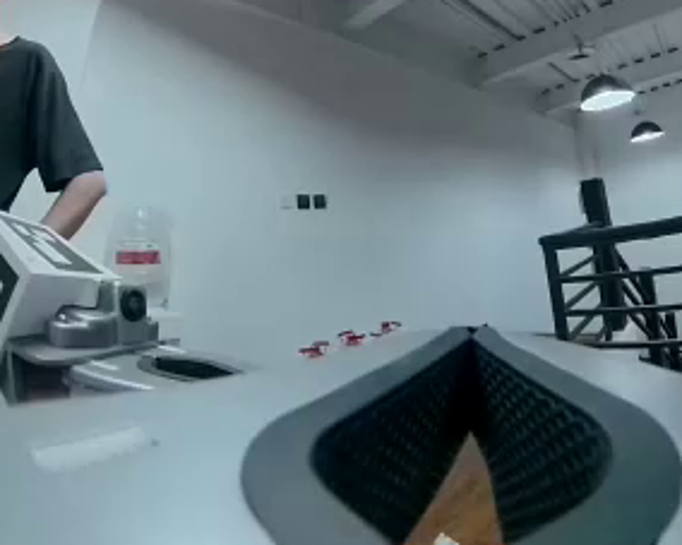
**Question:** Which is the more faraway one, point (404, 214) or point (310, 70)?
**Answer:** Point (404, 214)

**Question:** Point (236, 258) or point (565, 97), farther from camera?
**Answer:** Point (565, 97)

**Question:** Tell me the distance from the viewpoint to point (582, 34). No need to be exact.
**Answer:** Around 236 centimeters

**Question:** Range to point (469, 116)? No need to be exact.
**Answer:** Around 337 centimeters

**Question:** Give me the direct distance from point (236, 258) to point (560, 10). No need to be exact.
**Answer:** Around 341 centimeters

